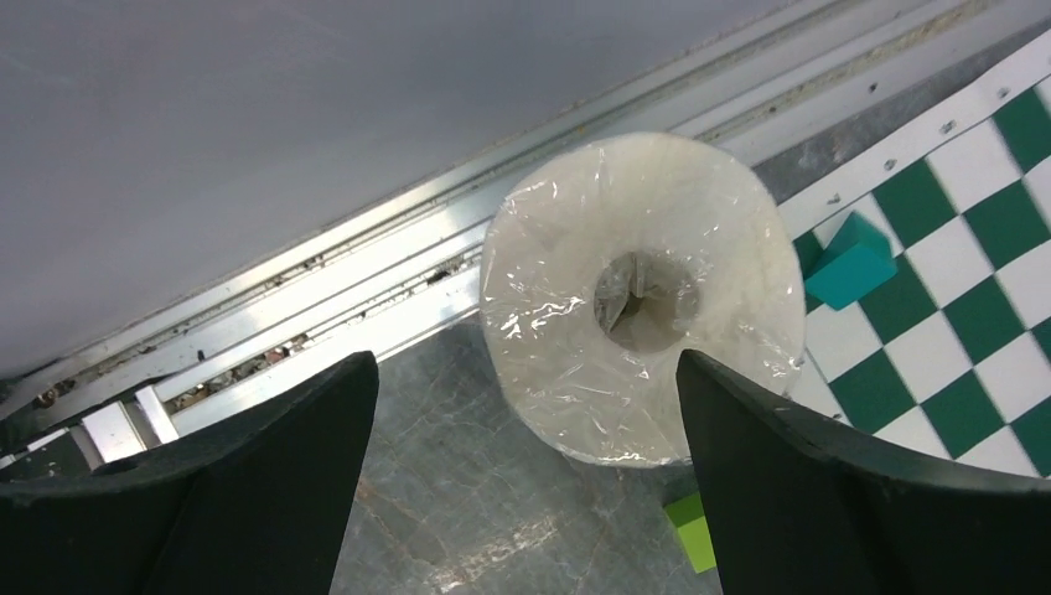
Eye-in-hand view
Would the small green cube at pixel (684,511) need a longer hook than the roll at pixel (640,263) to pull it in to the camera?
yes
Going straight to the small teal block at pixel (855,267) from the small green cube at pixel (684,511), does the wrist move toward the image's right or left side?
right
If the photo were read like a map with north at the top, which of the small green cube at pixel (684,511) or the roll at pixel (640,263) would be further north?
the roll
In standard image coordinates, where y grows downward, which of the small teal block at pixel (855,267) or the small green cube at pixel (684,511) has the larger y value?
the small green cube
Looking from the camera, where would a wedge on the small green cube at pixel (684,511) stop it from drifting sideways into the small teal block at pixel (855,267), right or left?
right
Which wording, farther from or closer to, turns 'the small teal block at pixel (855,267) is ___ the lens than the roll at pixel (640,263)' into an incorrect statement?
closer to
